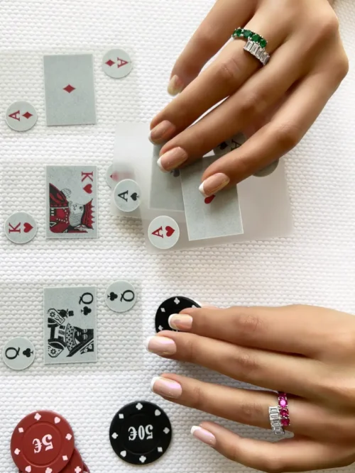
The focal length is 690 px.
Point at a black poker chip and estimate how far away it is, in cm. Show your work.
Pixel: (140, 432)
Opposite edges: (128, 462), (153, 403)
Span in pixels = √((153 − 128)² + (462 − 403)²) = 64 px
True span ≈ 3.9 cm
Depth = focal length × true span / span in pixels = 690 × 3.9 / 64 = 42.0 cm
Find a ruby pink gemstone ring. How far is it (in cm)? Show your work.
Pixel: (284, 409)
Opposite edges: (282, 392), (286, 426)
Span in pixels = √((286 − 282)² + (426 − 392)²) = 34 px
True span ≈ 2.0 cm
Depth = focal length × true span / span in pixels = 690 × 2.0 / 34 = 40.6 cm
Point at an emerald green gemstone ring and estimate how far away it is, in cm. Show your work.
Pixel: (253, 44)
Opposite edges: (237, 28), (268, 60)
Span in pixels = √((268 − 237)² + (60 − 28)²) = 45 px
True span ≈ 2.6 cm
Depth = focal length × true span / span in pixels = 690 × 2.6 / 45 = 39.9 cm
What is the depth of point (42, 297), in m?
0.438
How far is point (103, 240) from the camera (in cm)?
44.8
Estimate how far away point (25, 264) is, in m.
0.442
